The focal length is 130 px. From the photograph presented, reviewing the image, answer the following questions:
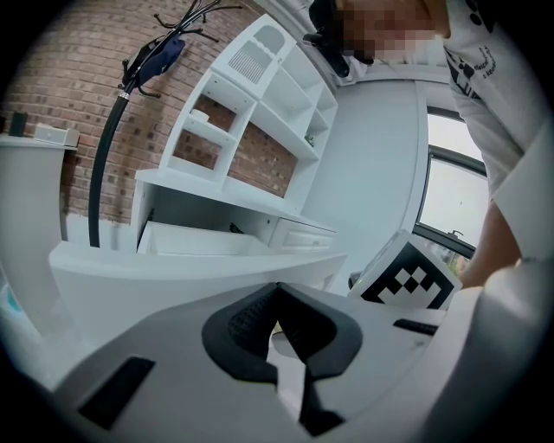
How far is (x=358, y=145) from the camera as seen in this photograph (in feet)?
3.824

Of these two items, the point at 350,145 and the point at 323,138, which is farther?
the point at 350,145

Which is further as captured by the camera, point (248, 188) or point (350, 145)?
point (350, 145)

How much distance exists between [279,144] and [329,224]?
36.67 inches

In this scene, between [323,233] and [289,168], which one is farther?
[289,168]

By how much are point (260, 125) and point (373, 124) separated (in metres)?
1.249

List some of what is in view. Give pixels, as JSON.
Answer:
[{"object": "coat stand", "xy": [112, 130]}, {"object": "open drawer", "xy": [200, 242]}]

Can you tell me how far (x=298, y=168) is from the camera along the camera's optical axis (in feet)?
4.082

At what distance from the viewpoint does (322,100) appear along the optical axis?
0.998 m

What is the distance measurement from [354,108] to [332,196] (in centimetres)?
121.9

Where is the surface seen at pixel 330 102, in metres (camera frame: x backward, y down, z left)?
(-0.992, -1.160, -0.532)

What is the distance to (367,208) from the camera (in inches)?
41.97

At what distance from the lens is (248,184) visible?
994mm

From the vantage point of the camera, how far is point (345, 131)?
4.179 ft

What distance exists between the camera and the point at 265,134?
100.1cm

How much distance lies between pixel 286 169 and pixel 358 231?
927 mm

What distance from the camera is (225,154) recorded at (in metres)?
0.659

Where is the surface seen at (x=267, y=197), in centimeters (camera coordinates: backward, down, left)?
(-115.8, -19.4, 7.6)
